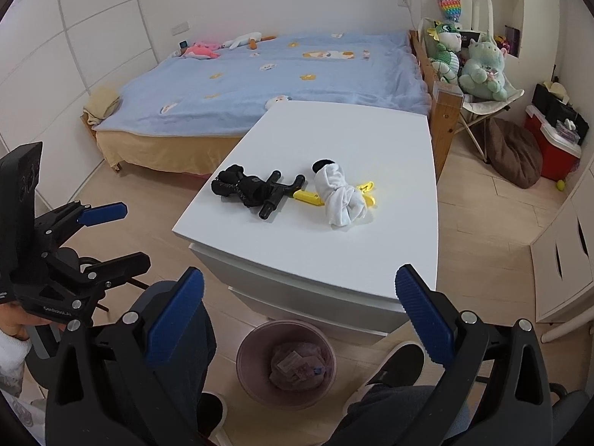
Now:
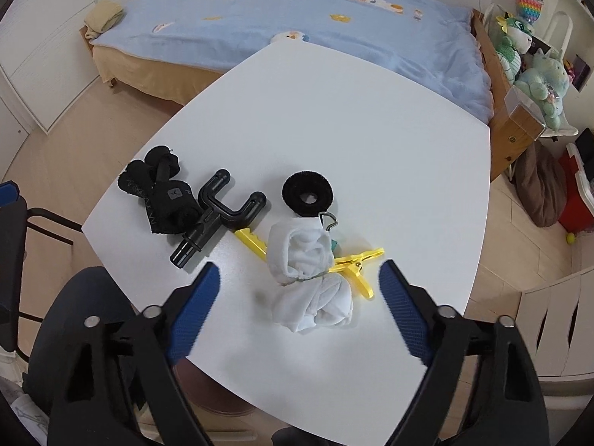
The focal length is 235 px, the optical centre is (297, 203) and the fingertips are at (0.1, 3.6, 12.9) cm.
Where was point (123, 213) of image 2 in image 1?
[213, 209]
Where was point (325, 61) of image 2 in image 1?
[310, 109]
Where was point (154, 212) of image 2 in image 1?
[244, 193]
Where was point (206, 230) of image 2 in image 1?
[277, 196]
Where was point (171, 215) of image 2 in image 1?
[257, 189]
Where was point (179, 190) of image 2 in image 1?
[257, 178]
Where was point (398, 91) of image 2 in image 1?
[359, 114]
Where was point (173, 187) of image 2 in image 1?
[253, 178]
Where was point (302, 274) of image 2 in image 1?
[335, 185]
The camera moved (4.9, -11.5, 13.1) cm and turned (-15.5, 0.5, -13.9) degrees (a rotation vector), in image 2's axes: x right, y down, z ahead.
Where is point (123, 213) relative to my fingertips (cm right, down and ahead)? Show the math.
Match in image 1: (213, 209)
Lens distortion: too large to triangulate
Depth by eye ≈ 17.6 cm
Right of the camera ≈ -16.4 cm
Down from the camera ≈ 1.0 cm
Offset = (right, down, depth) - fingertips = (-16.4, 1.0, 17.6) - (0.1, 3.6, 12.9) = (-16.5, -2.6, 4.7) cm
Is that point where the fingertips would close? no
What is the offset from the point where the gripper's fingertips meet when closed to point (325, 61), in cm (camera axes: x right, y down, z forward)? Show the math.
Match in image 1: (310, 109)
Lens distortion: too large to triangulate
Depth by eye ≈ 27.1 cm
Right of the camera ≈ 3.7 cm
Down from the camera ≈ -18.9 cm
Offset = (right, down, depth) - fingertips = (3.7, -18.9, 27.1) - (0.1, 3.6, 12.9) = (3.6, -22.5, 14.2) cm
Is that point where the fingertips would close? no
